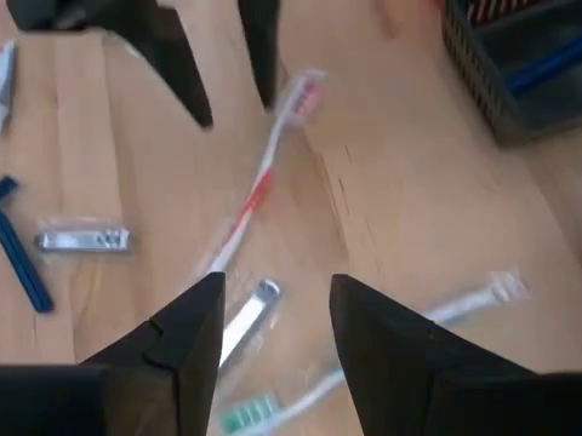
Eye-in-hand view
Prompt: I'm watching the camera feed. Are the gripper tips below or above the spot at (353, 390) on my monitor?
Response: Above

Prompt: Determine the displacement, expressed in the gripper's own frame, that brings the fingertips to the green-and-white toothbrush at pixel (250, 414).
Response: Left by 9 mm, down by 116 mm, forward by 67 mm

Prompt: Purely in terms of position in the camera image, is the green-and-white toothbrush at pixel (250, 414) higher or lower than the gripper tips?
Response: Lower

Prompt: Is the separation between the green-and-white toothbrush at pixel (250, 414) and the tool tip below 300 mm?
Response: Yes

